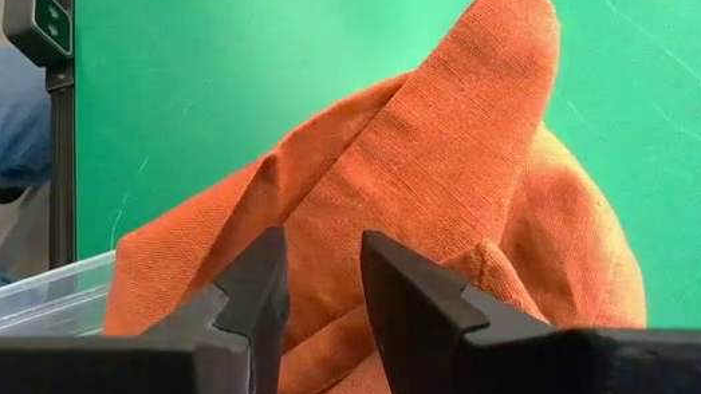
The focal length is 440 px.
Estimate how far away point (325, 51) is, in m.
0.335
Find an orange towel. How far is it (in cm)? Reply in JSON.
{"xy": [430, 162], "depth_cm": 10.2}
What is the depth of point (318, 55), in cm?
33.5
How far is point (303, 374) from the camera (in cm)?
10.8
